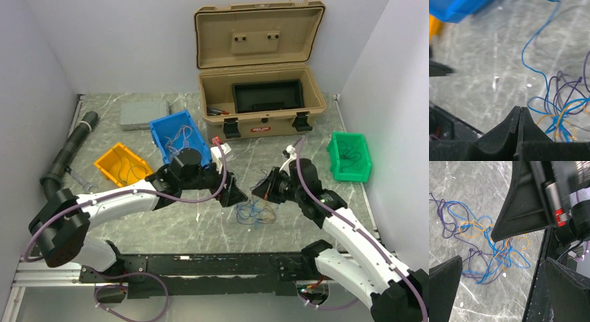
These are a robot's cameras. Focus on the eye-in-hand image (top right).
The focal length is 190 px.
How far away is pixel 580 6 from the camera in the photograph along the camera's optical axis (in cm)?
22.5

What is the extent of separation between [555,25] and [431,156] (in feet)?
0.82

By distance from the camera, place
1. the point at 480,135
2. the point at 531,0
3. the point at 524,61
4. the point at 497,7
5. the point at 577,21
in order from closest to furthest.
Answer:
1. the point at 577,21
2. the point at 531,0
3. the point at 524,61
4. the point at 497,7
5. the point at 480,135

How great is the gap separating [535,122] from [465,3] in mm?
225

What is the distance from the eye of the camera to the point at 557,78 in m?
0.26

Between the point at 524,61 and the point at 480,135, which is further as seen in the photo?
the point at 480,135

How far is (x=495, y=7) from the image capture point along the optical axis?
1.095ft

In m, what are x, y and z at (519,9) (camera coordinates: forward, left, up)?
(0.295, -0.017, 0.112)

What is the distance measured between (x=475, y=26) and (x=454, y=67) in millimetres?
128

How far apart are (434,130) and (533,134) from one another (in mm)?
524

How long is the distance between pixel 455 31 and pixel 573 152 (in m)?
0.45

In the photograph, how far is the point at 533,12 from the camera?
0.28m

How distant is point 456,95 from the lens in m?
0.47

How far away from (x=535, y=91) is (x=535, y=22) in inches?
4.14

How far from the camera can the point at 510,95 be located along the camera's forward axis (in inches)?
13.21

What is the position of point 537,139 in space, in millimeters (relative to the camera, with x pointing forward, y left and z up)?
(79, -12, -25)

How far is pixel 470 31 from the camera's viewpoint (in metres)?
0.39

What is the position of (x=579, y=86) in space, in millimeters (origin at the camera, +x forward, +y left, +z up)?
(239, -93, -8)

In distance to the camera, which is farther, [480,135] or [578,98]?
[480,135]

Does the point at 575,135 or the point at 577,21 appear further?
the point at 575,135

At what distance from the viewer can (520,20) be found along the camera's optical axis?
0.974 feet

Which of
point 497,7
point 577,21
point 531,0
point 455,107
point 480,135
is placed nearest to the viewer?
point 577,21

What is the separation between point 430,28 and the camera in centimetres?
45.2
